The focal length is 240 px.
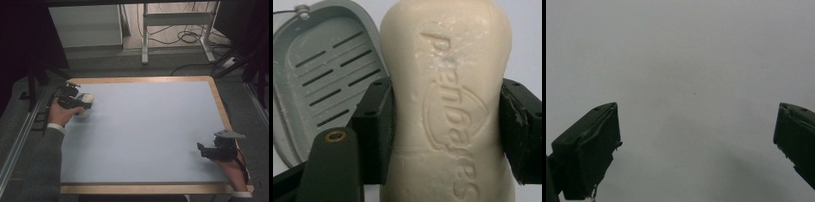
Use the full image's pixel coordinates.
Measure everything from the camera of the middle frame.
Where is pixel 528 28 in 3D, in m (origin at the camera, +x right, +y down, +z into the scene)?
(0.119, -0.072, 0.229)

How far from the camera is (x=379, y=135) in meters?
0.07

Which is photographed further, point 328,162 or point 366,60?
point 366,60

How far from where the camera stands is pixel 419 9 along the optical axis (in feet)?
0.25

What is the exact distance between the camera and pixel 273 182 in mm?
68

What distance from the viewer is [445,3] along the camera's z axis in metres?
0.08

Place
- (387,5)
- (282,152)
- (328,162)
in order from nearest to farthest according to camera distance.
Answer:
(328,162) < (282,152) < (387,5)

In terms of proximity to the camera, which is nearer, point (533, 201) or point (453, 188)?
point (453, 188)

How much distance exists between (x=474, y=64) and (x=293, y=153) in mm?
146

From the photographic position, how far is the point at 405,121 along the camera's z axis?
8.1 cm

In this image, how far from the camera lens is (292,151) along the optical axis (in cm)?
17.3

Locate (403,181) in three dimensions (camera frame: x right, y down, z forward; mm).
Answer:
(-1, 26, 79)

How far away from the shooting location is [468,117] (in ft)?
0.25

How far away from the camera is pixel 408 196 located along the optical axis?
78mm

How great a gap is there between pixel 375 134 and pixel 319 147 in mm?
16

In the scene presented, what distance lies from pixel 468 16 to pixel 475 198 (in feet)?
0.19

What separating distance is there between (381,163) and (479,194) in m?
0.03
